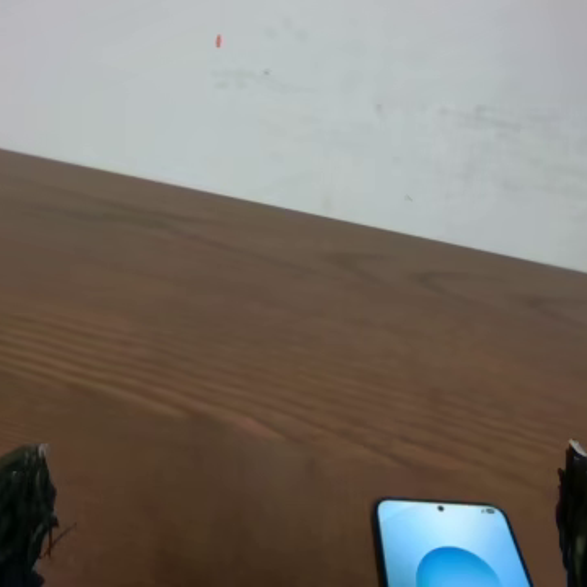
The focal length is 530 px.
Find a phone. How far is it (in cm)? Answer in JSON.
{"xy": [447, 547], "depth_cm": 27.1}
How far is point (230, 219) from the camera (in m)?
0.569
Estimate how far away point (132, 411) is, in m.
0.317
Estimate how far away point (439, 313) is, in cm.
47.2
